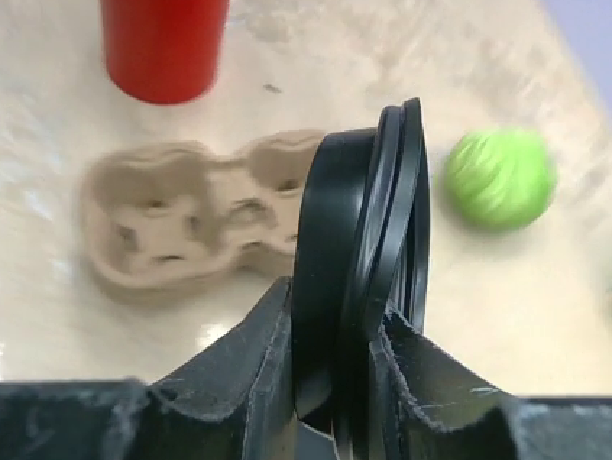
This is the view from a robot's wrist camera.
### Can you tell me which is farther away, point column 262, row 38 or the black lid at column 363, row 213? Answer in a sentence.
In this photo, of point column 262, row 38 and the black lid at column 363, row 213, the more distant one is point column 262, row 38.

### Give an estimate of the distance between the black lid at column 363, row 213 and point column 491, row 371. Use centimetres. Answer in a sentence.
The direct distance between the black lid at column 363, row 213 and point column 491, row 371 works out to 42.4 cm.

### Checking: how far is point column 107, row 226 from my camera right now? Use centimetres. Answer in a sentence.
As far as I can tell, point column 107, row 226 is 39.3 cm from the camera.

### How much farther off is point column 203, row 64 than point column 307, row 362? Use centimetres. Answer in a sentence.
Point column 203, row 64 is more remote from the camera than point column 307, row 362 by 39.5 cm.

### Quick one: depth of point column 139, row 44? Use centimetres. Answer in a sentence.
Point column 139, row 44 lies at roughly 47.1 cm from the camera.

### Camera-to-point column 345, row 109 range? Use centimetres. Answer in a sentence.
Along the camera's viewing axis, point column 345, row 109 is 58.4 cm out.

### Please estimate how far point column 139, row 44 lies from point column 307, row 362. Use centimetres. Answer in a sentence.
The vector from point column 139, row 44 to point column 307, row 362 has a length of 42.1 cm.

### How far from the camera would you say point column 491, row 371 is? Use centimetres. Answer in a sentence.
Along the camera's viewing axis, point column 491, row 371 is 48.8 cm out.

